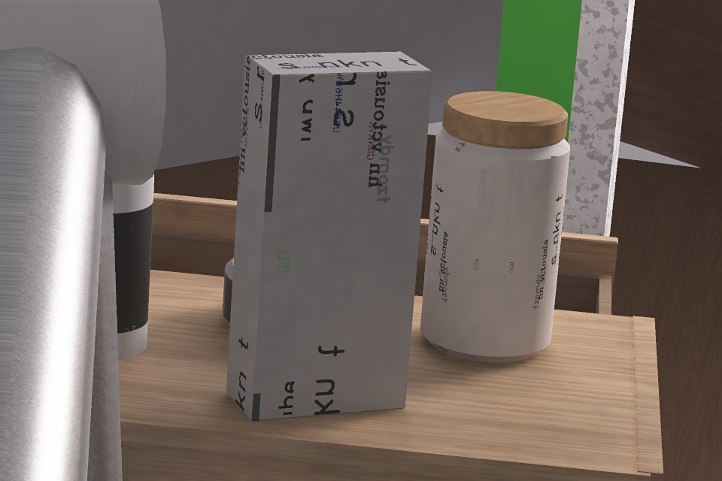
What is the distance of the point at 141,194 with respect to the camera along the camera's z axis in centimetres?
125.7

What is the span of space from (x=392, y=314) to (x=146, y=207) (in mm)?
147

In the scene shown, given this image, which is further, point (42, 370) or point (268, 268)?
point (268, 268)

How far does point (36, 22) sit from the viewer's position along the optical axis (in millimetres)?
1024

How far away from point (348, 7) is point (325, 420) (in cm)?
459.2

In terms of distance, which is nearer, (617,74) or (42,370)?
(42,370)

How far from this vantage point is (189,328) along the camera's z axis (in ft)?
4.37

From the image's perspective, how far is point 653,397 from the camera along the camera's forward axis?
128.0 centimetres

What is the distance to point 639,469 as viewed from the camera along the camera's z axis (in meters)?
1.18

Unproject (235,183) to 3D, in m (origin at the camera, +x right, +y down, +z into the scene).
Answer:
(-0.284, -0.131, 5.445)

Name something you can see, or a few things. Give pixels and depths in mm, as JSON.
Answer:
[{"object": "box", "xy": [326, 232], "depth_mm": 1191}]

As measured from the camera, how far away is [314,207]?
118.4 centimetres

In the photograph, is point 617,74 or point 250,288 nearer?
point 250,288

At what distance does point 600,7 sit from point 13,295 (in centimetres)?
168.5

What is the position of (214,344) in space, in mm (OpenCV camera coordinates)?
(-80, 57, 1311)

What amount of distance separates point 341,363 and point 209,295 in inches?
7.42

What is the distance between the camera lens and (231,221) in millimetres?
1610

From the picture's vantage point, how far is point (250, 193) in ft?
3.91
